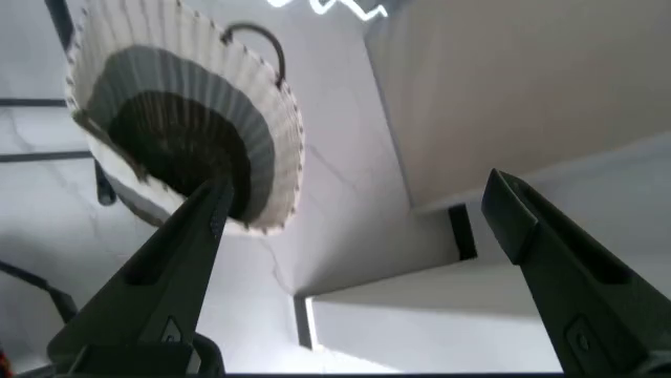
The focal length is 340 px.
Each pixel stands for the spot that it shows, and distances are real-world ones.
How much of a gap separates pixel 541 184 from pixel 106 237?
4.079 feet

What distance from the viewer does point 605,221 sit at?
0.896 metres

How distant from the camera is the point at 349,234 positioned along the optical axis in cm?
122.8

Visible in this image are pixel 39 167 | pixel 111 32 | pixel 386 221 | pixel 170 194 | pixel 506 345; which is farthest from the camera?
pixel 386 221

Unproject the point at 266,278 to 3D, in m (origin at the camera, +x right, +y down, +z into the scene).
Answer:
(-0.196, 0.285, 1.035)

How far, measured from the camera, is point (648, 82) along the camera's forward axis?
2.563ft

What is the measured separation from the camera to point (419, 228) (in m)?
1.417

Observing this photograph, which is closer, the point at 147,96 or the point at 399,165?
the point at 147,96

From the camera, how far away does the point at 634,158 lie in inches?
32.59

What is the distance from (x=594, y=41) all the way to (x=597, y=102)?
0.517 ft

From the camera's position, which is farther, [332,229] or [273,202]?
[332,229]

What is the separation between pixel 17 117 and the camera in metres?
0.825

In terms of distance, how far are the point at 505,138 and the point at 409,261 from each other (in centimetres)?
59.2

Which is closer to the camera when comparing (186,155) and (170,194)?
(170,194)

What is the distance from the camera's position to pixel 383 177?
137.4 cm

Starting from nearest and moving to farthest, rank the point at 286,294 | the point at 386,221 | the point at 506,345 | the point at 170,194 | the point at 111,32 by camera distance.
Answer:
the point at 506,345
the point at 170,194
the point at 111,32
the point at 286,294
the point at 386,221

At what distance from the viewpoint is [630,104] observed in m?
0.812

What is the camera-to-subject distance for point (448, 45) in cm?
120.0

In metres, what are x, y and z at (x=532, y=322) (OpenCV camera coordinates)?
(0.252, 0.171, 0.411)

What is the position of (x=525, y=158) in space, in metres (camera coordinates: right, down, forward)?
(0.603, -0.087, 1.024)

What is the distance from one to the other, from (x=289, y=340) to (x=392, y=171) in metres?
0.762

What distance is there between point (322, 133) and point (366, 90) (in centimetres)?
32.0

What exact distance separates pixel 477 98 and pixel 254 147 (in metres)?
0.767
